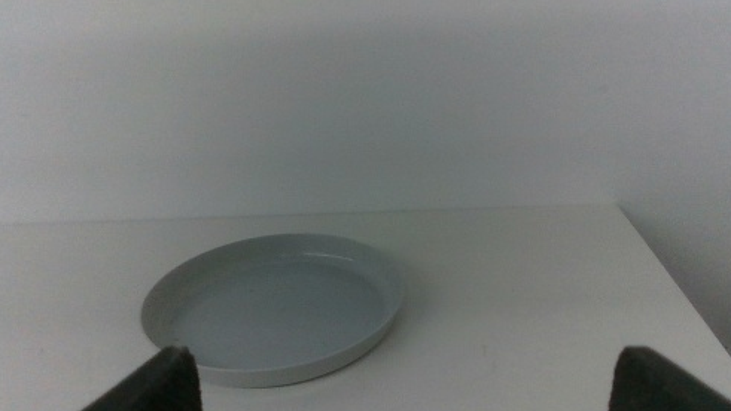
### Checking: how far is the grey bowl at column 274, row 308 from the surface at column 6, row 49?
about 356 millimetres

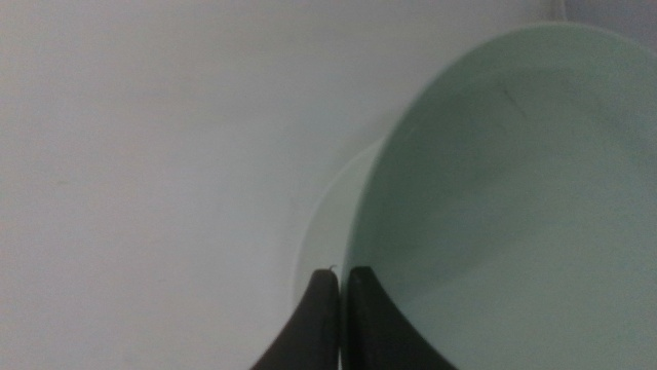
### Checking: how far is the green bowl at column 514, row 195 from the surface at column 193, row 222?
about 149 millimetres

